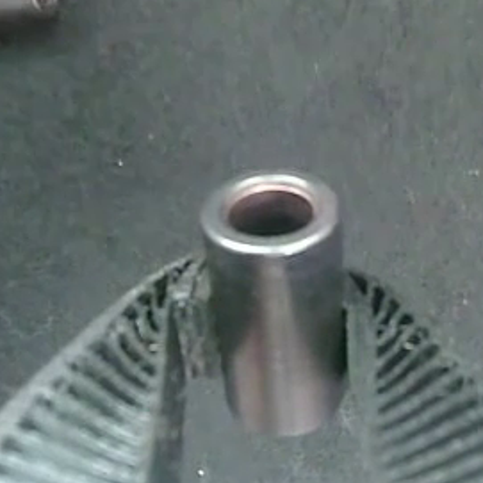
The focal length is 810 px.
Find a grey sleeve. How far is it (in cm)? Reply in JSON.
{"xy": [271, 335], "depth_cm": 11.3}
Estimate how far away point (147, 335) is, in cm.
10.9
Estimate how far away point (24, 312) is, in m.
0.217
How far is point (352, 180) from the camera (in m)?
0.209
